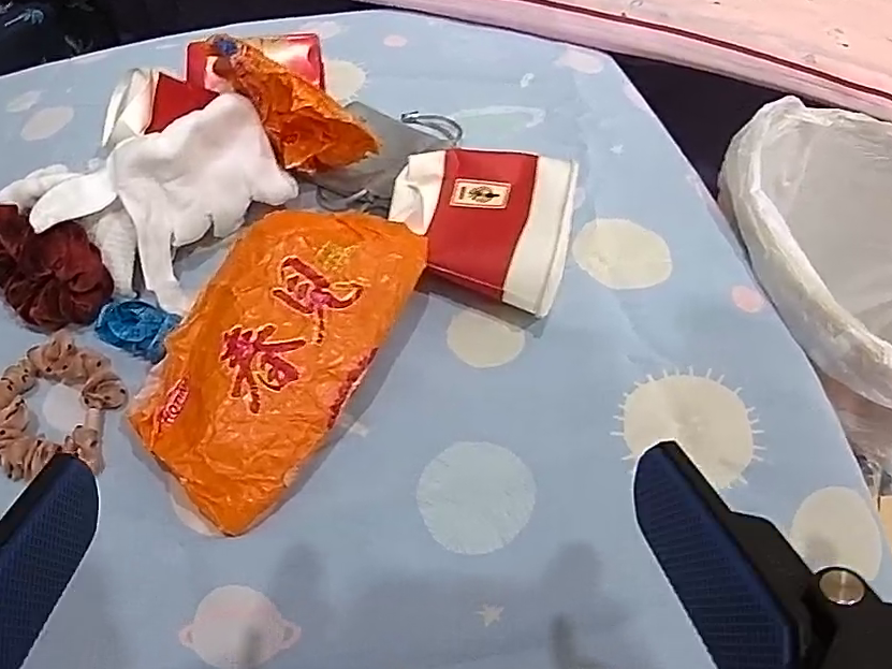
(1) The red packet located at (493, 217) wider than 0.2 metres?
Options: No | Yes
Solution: No
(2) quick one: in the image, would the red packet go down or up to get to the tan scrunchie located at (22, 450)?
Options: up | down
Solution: down
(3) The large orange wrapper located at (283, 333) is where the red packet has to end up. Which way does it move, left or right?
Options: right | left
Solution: left
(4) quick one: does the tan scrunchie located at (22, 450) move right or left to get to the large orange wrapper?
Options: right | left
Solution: right
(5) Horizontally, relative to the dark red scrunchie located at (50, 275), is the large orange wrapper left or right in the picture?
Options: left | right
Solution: right
